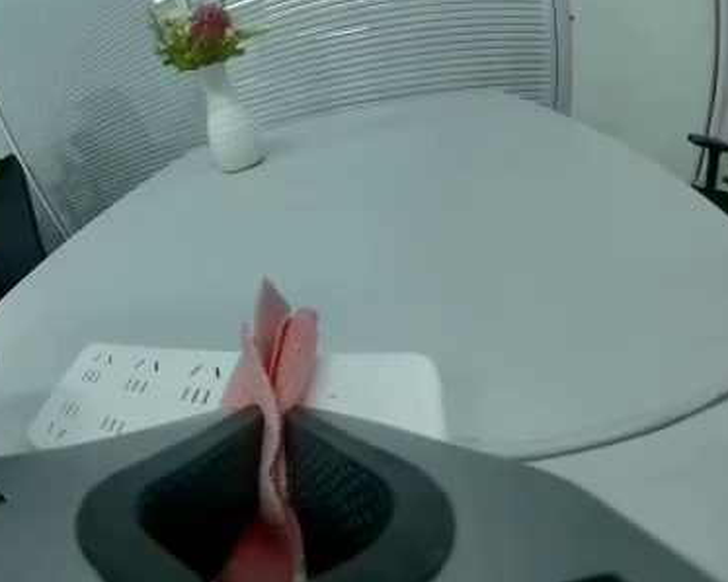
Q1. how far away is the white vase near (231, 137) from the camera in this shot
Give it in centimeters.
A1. Approximately 44.9 cm

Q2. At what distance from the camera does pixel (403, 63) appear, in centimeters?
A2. Approximately 75.2 cm

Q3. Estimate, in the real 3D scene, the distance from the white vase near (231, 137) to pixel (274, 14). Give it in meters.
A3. Approximately 0.560 m

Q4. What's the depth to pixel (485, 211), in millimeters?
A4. Approximately 279 mm

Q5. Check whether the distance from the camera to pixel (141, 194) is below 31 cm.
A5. Nope

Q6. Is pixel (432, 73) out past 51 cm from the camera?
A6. Yep

